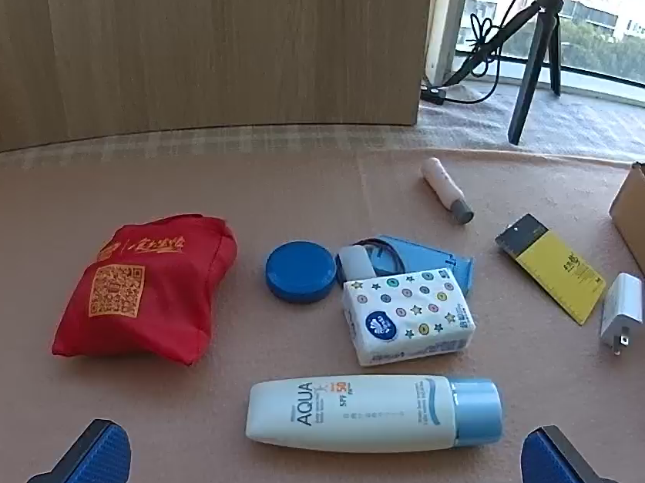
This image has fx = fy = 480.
Wider than 3cm? I mean the sunscreen tube at pixel (344, 411).
Answer: Yes
Before I go further, how long is the sunscreen tube at pixel (344, 411)? Answer in cm. Reply in plain English.
Answer: At full length, the sunscreen tube at pixel (344, 411) measures close to 14.4cm.
Give the 3D distance separating the sunscreen tube at pixel (344, 411) and the white charger at pixel (622, 303). Answer in cm. Reply in plain English.
Answer: A string stretched from the sunscreen tube at pixel (344, 411) to the white charger at pixel (622, 303) would measure 22.1cm.
